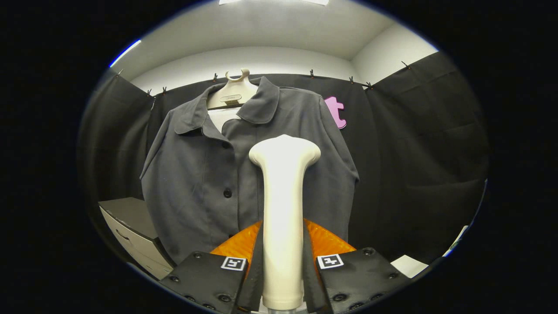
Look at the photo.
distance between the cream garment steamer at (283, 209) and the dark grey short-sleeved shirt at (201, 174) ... 7.5 in.
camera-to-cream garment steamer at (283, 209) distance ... 4.5 in.
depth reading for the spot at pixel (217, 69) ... 38.3 in.
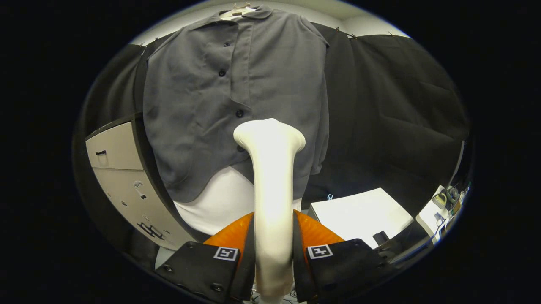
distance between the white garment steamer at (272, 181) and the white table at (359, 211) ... 28.3 in.
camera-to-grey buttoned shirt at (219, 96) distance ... 8.9 in.
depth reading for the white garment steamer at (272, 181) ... 5.1 in.
